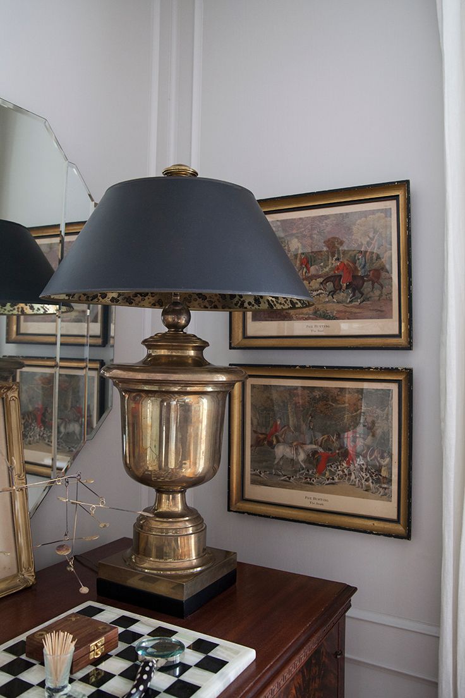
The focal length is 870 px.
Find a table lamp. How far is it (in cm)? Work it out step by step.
Location: (174, 374)
Opposite edges: (167, 611), (181, 168)
Size in the image = √((181 − 167)² + (611 − 168)²) = 443 px
True size ≈ 74.3 cm
Depth = focal length × true size ÷ size in the image = 870 × 74.3 ÷ 443 = 145.9 cm
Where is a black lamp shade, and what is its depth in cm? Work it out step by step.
Location: (177, 250)
Opposite edges: (73, 246), (287, 256)
Size in the image = √((287 − 73)² + (256 − 246)²) = 214 px
True size ≈ 33.5 cm
Depth = focal length × true size ÷ size in the image = 870 × 33.5 ÷ 214 = 136.2 cm
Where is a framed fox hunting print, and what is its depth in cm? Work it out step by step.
Location: (323, 447)
Opposite edges: (229, 424), (410, 468)
Size in the image = √((410 − 229)² + (468 − 424)²) = 186 px
True size ≈ 38.5 cm
Depth = focal length × true size ÷ size in the image = 870 × 38.5 ÷ 186 = 180.1 cm
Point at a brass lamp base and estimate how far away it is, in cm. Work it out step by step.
Location: (163, 585)
Opposite edges: (96, 585), (235, 581)
Size in the image = √((235 − 96)² + (585 − 581)²) = 139 px
True size ≈ 23.8 cm
Depth = focal length × true size ÷ size in the image = 870 × 23.8 ÷ 139 = 149.0 cm
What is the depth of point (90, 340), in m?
1.89
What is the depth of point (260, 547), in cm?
188.9
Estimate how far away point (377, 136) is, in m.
1.78
